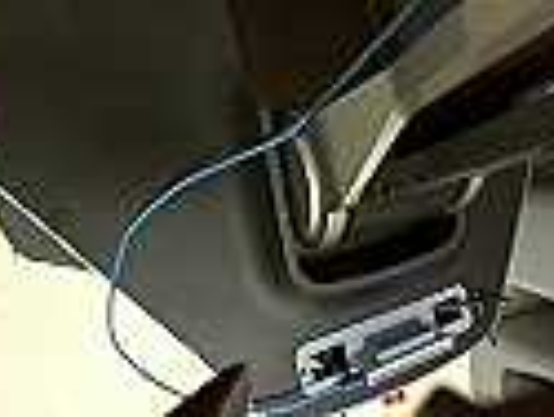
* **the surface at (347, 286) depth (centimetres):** 38.3
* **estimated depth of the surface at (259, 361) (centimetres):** 38.5
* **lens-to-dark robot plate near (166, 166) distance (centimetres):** 36.2
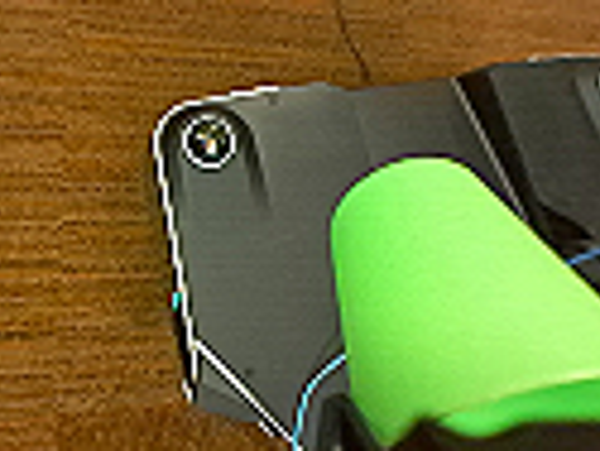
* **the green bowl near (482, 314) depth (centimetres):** 10.5
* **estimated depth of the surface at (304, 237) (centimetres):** 44.9
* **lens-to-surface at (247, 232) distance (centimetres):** 43.8
